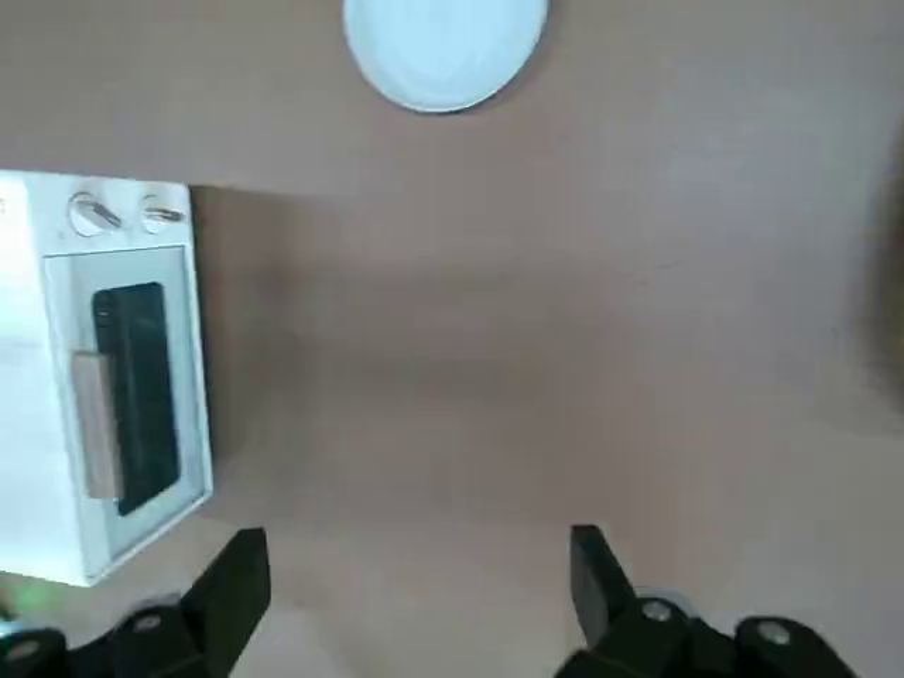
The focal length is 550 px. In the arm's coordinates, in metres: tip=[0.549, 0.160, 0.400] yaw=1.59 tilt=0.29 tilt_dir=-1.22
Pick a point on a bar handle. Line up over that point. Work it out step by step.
Bar handle: pixel (99, 407)
Going straight down, the gripper lands at: (556, 315)
Error right in the picture ≈ -0.364 m
Error up in the picture ≈ -0.061 m
Picture right, in the arm's axes = (cos(yaw), sin(yaw)) = (cos(1.59), sin(1.59)) = (-0.019, 1.000)
Picture up, in the arm's axes = (-sin(yaw), cos(yaw)) = (-1.000, -0.019)
Move = error right · picture right + error up · picture up = -0.364 · (-0.019, 1.000) + (-0.061) · (-1.000, -0.019) = (0.068, -0.363) m
New position = tip + move = (0.549, 0.160) + (0.068, -0.363) = (0.617, -0.203) m
Distance to move = √(0.068² + (-0.363)²) = 0.369 m
Already lined up (within 0.02 m)? 0.369 ≥ 0.02, so no
